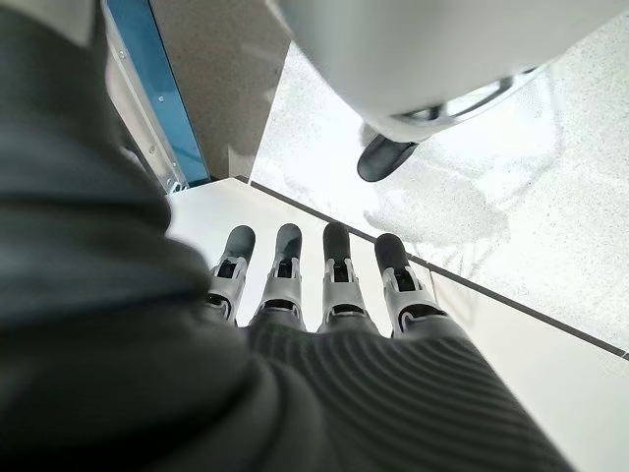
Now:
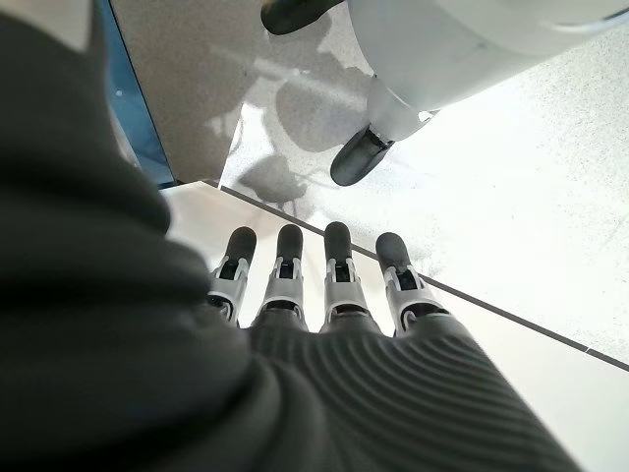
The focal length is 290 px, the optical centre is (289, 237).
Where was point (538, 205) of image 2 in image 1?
[577, 203]
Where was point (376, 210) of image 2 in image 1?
[404, 206]
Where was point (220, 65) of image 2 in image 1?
[251, 63]
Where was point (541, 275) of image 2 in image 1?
[577, 277]
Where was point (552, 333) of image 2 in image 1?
[586, 337]
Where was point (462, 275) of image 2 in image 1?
[492, 274]
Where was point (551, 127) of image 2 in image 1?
[595, 122]
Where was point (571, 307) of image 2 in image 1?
[608, 311]
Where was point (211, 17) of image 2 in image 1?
[243, 16]
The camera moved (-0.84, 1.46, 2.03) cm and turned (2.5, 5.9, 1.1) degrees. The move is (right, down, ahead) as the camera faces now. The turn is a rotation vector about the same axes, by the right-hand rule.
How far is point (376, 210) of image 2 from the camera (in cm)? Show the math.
In image 1: (404, 206)
Lens distortion: small
Without the rotation = (404, 206) rotated by (-2.5, -5.9, -1.1) degrees = (370, 218)
Disparity in y = 218 − 210 = 8 px, too small to triangulate
Depth ≈ 58.4 cm
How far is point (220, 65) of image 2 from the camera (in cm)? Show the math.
In image 1: (251, 63)
Lens distortion: small
Without the rotation = (251, 63) rotated by (-2.5, -5.9, -1.1) degrees = (218, 78)
Disparity in y = 78 − 65 = 13 px
Pixels from centre = 78 − 237 = -159 px
Depth = (focal length × move down − pixels from centre × move ahead) / disparity = (290 × 1.46 − (-159) × 2.03) / 13 = (423.4 − (-322.77)) / 13 = 746.17 / 13 = 57.4 cm
